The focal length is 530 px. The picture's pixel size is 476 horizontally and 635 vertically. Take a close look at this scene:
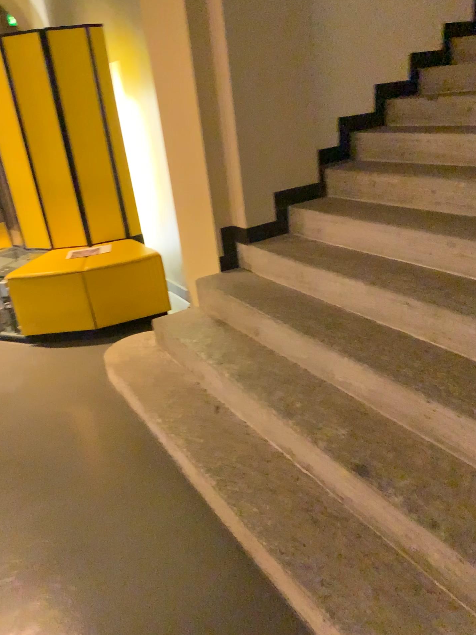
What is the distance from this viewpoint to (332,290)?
2.44m

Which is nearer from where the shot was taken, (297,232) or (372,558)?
(372,558)

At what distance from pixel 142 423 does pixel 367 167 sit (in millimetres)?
1884

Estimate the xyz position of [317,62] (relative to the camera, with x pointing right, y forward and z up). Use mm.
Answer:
(466, 3100, 1493)

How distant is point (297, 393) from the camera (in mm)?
2095

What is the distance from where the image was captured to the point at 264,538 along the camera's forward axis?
1.64m

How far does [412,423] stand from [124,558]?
1064 mm

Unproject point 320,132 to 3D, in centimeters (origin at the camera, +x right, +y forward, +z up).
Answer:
(50, 321, 112)

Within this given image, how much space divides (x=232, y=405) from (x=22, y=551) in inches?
37.3

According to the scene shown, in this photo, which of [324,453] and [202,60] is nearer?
[324,453]

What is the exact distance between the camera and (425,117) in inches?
124

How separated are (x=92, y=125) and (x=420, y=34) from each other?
2.27 m

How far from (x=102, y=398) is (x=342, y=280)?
1.40m

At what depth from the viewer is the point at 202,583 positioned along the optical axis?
168 cm

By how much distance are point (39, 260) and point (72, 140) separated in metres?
0.87

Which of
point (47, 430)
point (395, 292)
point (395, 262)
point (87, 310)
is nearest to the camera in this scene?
point (395, 292)

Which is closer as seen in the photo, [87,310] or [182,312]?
[182,312]

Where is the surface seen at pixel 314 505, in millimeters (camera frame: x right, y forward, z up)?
(249, 1728, -608)

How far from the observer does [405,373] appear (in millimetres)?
1833

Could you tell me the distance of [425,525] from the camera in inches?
55.3

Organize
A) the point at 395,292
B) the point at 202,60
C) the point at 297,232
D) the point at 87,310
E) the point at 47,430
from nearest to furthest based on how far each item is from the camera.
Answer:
the point at 395,292 → the point at 47,430 → the point at 202,60 → the point at 297,232 → the point at 87,310

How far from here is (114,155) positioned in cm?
381

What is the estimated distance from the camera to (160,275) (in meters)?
3.62
